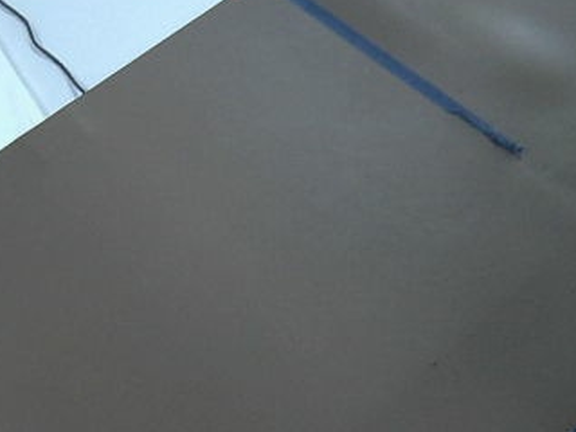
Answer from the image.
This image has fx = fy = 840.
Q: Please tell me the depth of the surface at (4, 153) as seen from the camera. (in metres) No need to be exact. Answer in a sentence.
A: In this image, the depth of the surface at (4, 153) is roughly 0.57 metres.
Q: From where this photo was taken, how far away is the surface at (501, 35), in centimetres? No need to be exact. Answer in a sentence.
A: The estimated depth of the surface at (501, 35) from the camera is 62 centimetres.
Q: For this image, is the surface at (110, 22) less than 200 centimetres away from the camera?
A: yes
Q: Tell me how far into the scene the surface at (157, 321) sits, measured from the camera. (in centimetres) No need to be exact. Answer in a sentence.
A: Relative to the camera, the surface at (157, 321) sits at a depth of 49 centimetres.
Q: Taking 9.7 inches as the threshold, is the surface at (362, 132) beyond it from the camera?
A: yes
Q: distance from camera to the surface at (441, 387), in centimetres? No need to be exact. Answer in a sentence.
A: From where the picture was taken, the surface at (441, 387) is about 46 centimetres away.
